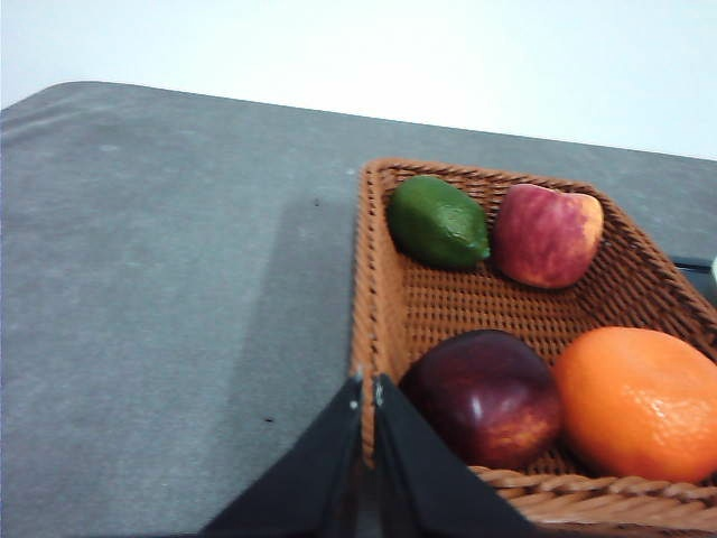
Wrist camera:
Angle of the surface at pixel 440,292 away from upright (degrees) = 89
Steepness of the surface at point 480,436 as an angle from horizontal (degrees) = 58
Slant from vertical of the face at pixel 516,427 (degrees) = 40
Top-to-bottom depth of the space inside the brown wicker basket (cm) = 6
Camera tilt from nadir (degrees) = 57
